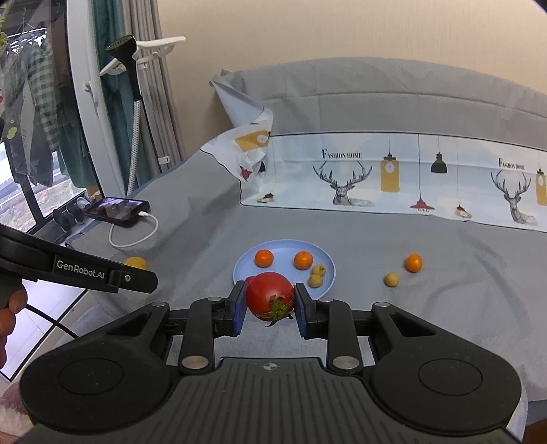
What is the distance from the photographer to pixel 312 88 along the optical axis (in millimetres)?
721

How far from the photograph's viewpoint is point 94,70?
74.5cm

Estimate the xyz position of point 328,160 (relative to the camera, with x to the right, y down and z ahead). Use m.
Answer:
(0.182, -0.219, 0.790)

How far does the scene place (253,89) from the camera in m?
0.782

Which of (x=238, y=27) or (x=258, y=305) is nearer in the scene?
(x=258, y=305)

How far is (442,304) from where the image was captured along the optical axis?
1.233 feet

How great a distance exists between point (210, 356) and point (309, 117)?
81.0cm

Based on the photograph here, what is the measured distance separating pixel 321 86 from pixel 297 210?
40.4 centimetres

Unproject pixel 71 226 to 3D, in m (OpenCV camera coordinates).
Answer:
(-1.948, -0.017, 1.925)

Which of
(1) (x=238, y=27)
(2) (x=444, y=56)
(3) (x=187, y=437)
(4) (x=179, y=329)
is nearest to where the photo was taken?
(3) (x=187, y=437)

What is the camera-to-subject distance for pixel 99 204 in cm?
48.4

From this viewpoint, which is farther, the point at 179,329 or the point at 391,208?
the point at 391,208

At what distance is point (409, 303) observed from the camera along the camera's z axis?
399mm

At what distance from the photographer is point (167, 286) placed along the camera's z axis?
0.470 metres

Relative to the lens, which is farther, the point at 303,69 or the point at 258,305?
the point at 303,69

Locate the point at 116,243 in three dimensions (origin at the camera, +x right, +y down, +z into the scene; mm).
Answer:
(-276, 26, 393)

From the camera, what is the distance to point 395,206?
2.237 ft

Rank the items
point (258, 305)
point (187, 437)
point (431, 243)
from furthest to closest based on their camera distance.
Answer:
point (431, 243) > point (258, 305) > point (187, 437)

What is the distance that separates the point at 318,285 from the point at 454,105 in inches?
27.09

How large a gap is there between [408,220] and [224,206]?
0.496 meters

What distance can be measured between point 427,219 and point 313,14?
0.823m

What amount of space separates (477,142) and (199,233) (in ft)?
2.818

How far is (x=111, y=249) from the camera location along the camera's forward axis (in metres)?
0.380
